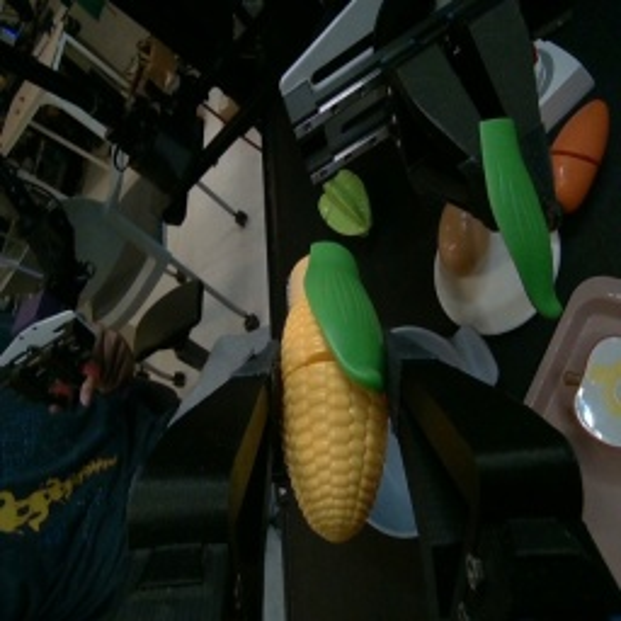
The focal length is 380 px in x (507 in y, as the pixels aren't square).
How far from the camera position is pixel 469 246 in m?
0.303

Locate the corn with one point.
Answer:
(316,474)
